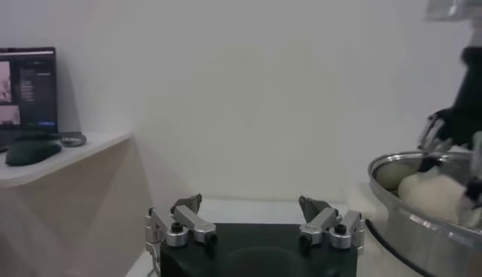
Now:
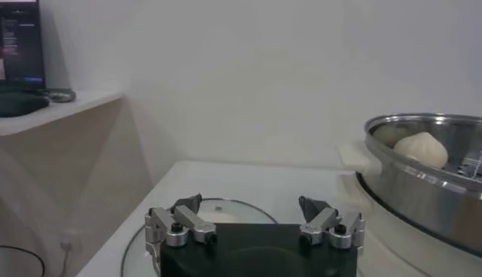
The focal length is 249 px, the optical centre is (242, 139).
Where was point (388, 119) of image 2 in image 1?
[390, 158]
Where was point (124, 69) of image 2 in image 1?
[132, 111]
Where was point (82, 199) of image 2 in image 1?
[88, 238]
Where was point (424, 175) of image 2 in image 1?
[429, 224]
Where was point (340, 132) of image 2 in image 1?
[345, 165]
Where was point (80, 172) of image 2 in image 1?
[87, 211]
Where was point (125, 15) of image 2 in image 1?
[134, 61]
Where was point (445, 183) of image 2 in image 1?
[451, 233]
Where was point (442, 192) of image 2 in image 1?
[450, 243]
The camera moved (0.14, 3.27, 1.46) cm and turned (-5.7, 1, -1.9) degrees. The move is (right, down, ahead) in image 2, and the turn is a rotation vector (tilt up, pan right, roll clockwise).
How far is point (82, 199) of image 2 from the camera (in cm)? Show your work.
Match in image 1: (88, 238)
Lens distortion: small
Corrected for the turn = (88, 238) rotated by (5.7, -1, 1.9) degrees = (84, 206)
Parallax in y = 206 − 199 = 7 px, too small to triangulate
Estimated depth ≈ 91.6 cm
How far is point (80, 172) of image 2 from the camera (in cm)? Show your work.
Match in image 1: (87, 211)
Lens distortion: small
Corrected for the turn = (87, 211) rotated by (5.7, -1, 1.9) degrees = (83, 180)
Parallax in y = 180 − 172 = 8 px, too small to triangulate
Estimated depth ≈ 87.6 cm
